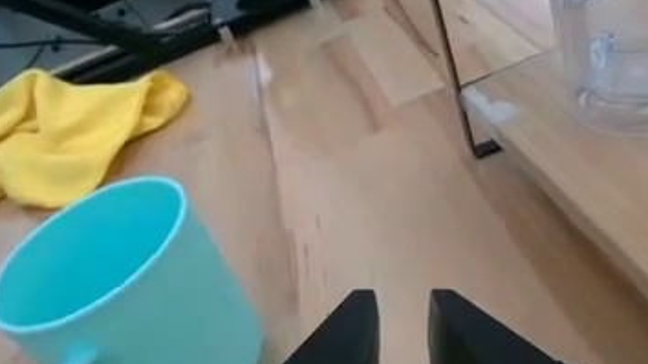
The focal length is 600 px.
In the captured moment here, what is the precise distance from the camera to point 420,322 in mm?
271

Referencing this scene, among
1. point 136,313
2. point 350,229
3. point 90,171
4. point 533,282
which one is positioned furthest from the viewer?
point 90,171

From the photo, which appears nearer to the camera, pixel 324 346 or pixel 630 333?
pixel 324 346

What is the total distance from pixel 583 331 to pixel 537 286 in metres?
0.032

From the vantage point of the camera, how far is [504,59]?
1.448ft

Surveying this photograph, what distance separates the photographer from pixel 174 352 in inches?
9.09

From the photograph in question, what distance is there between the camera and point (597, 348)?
0.758ft

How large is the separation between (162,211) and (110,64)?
1.691 ft

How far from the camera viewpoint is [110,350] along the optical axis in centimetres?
21.5

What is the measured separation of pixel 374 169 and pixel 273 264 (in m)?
0.093

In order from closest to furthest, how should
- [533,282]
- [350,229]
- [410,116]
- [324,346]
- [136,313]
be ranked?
[324,346] < [136,313] < [533,282] < [350,229] < [410,116]

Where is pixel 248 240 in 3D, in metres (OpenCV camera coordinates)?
(-0.046, 0.037, 0.369)

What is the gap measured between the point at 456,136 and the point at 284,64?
0.240 m

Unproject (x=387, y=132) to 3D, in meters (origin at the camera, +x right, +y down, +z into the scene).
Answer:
(0.044, -0.034, 0.414)

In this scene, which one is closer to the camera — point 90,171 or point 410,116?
point 410,116

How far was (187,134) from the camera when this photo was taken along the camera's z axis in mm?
527

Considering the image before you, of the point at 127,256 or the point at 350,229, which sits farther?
the point at 350,229

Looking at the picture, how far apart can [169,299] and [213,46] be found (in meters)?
0.511

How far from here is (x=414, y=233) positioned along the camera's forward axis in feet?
1.058

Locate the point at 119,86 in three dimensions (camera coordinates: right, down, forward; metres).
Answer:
(-0.195, -0.091, 0.585)

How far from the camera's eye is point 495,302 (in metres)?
0.266

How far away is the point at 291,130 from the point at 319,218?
0.121 metres

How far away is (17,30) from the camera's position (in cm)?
77.2
